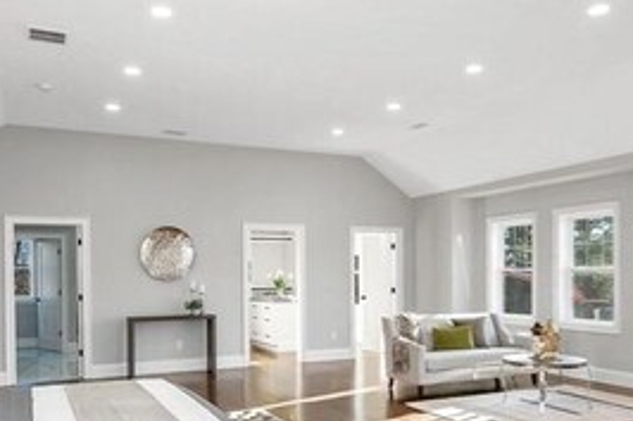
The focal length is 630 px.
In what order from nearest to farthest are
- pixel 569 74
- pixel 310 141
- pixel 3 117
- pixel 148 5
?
pixel 148 5
pixel 569 74
pixel 3 117
pixel 310 141

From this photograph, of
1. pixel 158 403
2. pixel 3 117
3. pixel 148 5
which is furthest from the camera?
pixel 3 117

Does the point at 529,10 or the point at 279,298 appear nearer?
the point at 529,10

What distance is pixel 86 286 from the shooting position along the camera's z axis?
7.55 metres

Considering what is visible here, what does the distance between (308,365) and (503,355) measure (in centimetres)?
290

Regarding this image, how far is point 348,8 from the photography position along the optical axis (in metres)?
4.24

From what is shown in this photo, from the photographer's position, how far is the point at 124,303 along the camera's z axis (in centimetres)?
772

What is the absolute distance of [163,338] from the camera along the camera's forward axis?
7.90 m

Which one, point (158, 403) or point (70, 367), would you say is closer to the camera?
point (158, 403)

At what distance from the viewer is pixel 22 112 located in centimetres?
684

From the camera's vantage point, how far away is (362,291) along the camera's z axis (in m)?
10.3

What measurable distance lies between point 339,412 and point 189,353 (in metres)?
3.08

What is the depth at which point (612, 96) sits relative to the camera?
5.87m

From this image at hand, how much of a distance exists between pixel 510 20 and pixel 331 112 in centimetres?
276

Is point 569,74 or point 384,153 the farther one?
point 384,153

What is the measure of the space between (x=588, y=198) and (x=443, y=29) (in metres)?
3.85

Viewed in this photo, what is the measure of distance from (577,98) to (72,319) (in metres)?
7.13

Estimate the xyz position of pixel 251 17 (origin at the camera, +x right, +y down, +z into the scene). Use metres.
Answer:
(-0.43, -1.25, 4.39)

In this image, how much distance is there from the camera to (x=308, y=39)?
4785 millimetres

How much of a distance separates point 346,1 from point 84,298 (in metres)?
5.09

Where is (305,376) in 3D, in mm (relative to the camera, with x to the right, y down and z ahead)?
(-119, 2033, 7435)

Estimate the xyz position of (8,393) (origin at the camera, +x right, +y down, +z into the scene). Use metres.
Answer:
(-1.62, 0.98, 3.27)

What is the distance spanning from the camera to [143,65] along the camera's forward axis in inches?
209
